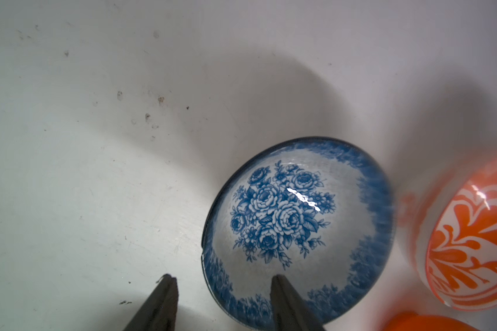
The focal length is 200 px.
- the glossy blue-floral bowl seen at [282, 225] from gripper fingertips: 83 millimeters
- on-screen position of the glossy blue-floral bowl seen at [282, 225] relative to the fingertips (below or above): above
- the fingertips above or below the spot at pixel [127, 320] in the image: above
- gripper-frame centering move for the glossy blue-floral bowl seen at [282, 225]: right by 47 millimeters, down by 22 millimeters
